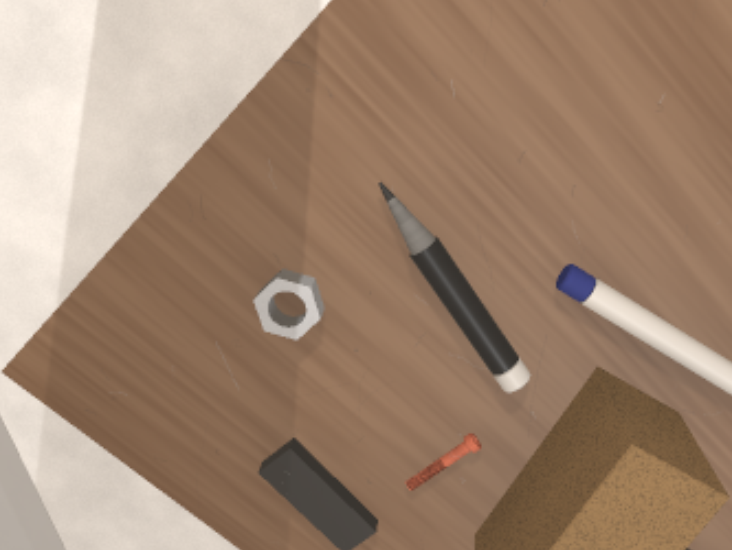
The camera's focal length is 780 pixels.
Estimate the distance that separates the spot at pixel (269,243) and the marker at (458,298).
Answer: 86 millimeters.
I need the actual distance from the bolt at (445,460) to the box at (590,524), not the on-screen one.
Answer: 89 millimeters.
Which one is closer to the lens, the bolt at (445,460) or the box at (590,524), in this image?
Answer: The box.
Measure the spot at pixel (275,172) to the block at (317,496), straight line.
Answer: 155 millimeters.
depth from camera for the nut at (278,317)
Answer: 354 millimeters.
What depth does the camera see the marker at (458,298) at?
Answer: 336 millimeters.
